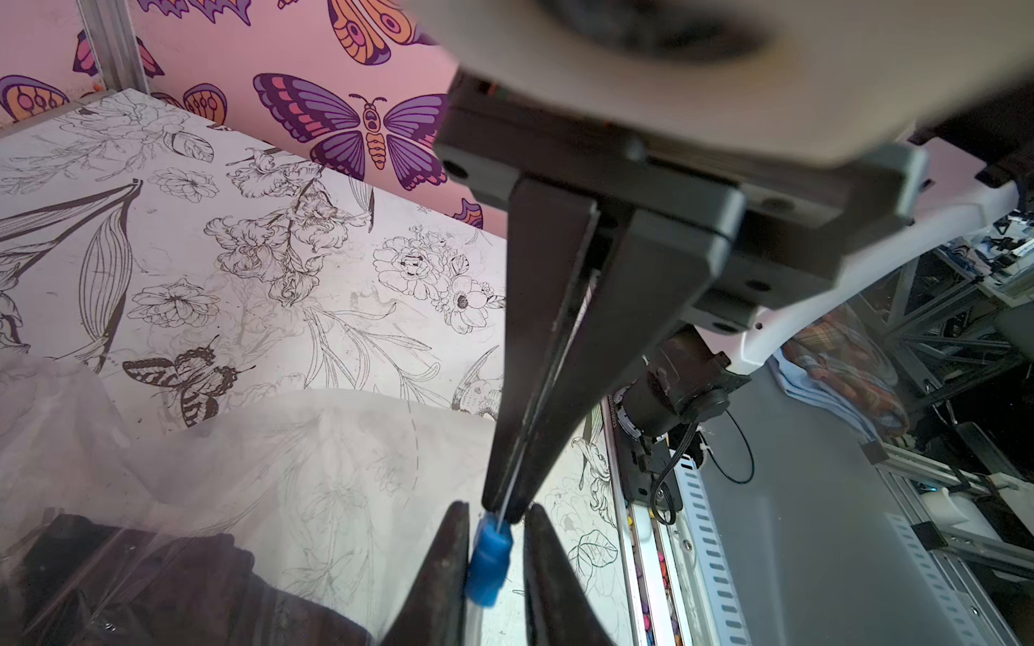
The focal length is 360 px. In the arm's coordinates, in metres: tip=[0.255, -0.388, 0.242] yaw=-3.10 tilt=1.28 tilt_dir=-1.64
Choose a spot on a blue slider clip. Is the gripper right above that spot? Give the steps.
Blue slider clip: pixel (489, 554)
Where the gripper would land: (503, 520)
Gap right in the image ~ -0.004 m
Gap up in the image ~ -0.008 m
Image right, in the arm's axes = (cos(yaw), sin(yaw)) = (cos(-3.10), sin(-3.10)) = (-0.999, -0.042)
Image up, in the arm's axes = (-sin(yaw), cos(yaw)) = (0.042, -0.999)
Move = gap right * image right + gap up * image up = -0.004 * (-0.999, -0.042) + (-0.008) * (0.042, -0.999) = (0.004, 0.008) m
New position = tip + move = (0.255, -0.388) + (0.004, 0.008) = (0.259, -0.380) m
Distance to move = sqrt(0.004**2 + 0.008**2) = 0.009 m
Lined up (within 0.02 m)? 0.009 < 0.02, so yes
